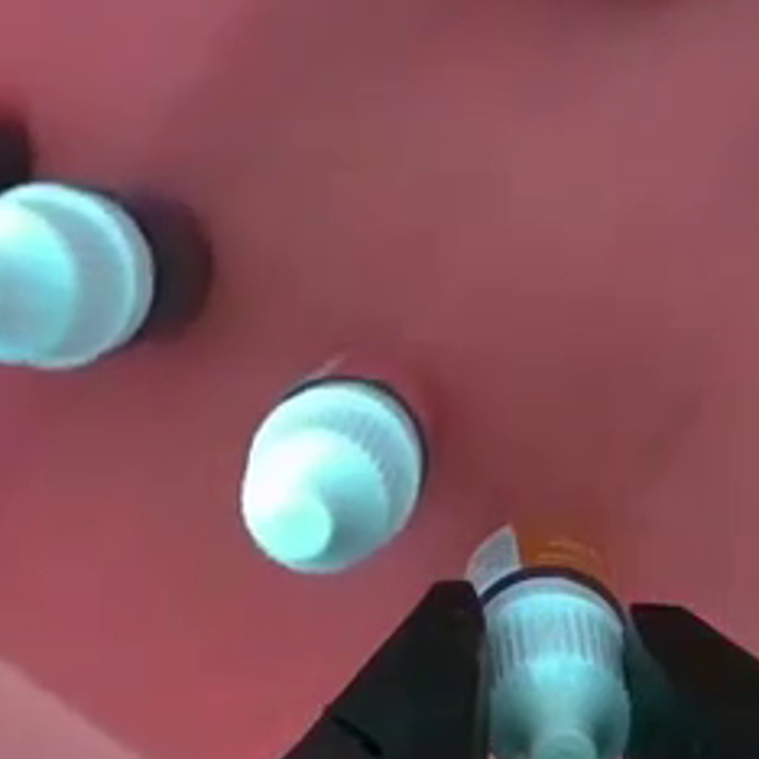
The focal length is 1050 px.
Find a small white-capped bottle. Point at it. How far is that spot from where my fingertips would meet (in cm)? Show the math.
Where the fingertips would meet: pixel (567, 638), depth ~ 11.0 cm
Small white-capped bottle: pixel (335, 465), depth ~ 9.4 cm
Forward = object depth - fingertip depth = 9.4 - 11.0 = -1.6 cm
Right of the fingertips ~ -2.2 cm
Down from the fingertips ~ -1.8 cm
Distance = sqrt(forward**2 + right**2 + down**2) = sqrt((-1.6)**2 + (-2.2)**2 + (-1.8)**2) = 3.3 cm
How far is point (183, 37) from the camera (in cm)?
12.9
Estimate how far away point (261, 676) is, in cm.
14.7
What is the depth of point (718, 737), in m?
0.074
